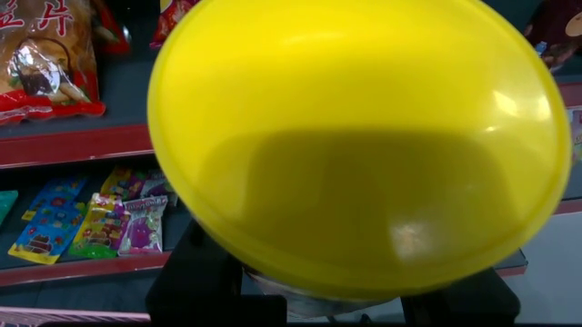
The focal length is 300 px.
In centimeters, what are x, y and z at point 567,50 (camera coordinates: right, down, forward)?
(36.6, -15.6, 39.7)

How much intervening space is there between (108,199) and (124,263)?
0.176 meters

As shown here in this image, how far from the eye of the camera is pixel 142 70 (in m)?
0.442

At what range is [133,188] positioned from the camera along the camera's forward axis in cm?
78.1

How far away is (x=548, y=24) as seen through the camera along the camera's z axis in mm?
389

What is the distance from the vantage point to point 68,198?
0.760 m

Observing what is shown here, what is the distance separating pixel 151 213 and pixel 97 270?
171mm

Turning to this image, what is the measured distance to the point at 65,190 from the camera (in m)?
0.775

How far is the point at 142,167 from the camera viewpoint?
828 mm

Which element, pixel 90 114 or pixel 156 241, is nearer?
pixel 90 114

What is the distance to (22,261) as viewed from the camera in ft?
2.206

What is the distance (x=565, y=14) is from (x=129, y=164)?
93.2 cm

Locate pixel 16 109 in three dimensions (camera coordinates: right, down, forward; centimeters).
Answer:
(-34.7, -7.3, 37.1)

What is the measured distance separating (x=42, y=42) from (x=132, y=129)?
0.157 metres

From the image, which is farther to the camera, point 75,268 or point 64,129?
point 75,268

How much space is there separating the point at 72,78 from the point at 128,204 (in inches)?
17.08

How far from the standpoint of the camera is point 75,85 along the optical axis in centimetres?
36.8

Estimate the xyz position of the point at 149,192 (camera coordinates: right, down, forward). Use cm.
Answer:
(-37.2, 6.4, 77.2)

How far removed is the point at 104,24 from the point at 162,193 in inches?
16.55

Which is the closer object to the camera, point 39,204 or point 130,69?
point 130,69

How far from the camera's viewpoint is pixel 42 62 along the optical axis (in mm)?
363
